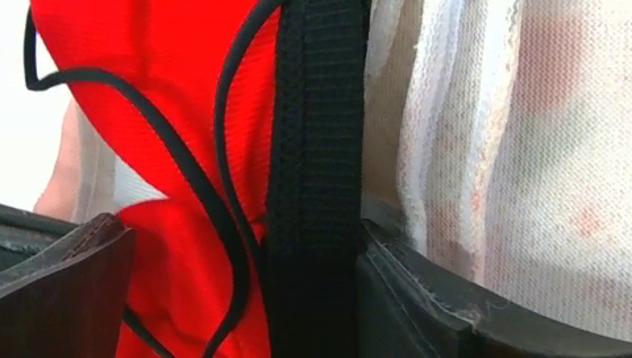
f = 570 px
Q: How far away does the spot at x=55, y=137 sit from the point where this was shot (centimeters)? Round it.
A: 27 centimeters
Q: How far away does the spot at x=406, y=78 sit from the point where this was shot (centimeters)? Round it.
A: 12 centimeters
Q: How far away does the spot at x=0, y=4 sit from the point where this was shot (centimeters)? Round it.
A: 30 centimeters
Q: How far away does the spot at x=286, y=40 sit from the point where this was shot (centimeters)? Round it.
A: 12 centimeters
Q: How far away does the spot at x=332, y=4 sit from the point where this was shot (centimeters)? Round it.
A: 11 centimeters
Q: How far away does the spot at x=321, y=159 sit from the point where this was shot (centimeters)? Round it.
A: 12 centimeters
